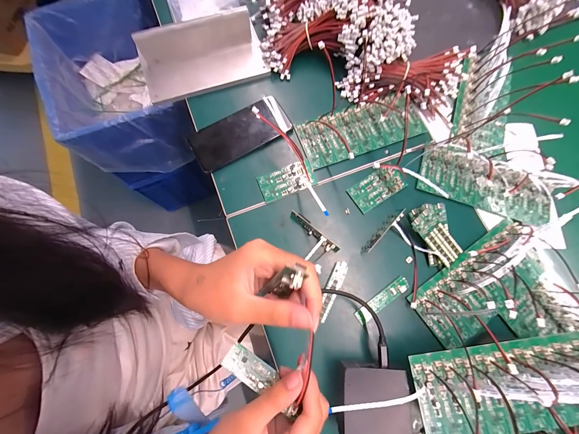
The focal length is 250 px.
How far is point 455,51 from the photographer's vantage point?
38.5cm

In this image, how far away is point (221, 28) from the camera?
39.3cm

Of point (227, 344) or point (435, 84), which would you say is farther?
point (227, 344)

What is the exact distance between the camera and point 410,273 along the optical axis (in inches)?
13.72

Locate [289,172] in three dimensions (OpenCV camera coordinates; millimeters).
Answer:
(0, -67, 379)

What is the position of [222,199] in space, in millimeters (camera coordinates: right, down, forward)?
(-100, -26, 374)

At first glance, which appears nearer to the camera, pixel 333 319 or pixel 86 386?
pixel 86 386

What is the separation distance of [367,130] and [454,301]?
0.273 metres

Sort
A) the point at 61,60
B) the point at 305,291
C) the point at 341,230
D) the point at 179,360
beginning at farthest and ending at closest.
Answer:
the point at 61,60
the point at 179,360
the point at 341,230
the point at 305,291

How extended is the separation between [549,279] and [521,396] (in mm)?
210

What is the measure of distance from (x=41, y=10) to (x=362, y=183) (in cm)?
86.4

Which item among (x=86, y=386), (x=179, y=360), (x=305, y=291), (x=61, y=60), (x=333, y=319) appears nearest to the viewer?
(x=305, y=291)

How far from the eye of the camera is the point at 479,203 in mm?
372

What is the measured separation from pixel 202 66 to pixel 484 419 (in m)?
0.597

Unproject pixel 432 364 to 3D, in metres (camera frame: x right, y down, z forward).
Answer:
(0.153, 0.158, 0.270)

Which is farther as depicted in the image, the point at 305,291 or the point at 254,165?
the point at 254,165

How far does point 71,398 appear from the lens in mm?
219

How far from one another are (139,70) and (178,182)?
1.151ft

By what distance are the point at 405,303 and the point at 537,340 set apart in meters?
0.134

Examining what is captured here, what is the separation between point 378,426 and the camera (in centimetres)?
26.5

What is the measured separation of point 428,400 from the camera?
26.2 cm

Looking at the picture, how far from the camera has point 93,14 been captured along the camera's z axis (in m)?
0.656

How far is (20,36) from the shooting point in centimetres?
91.5
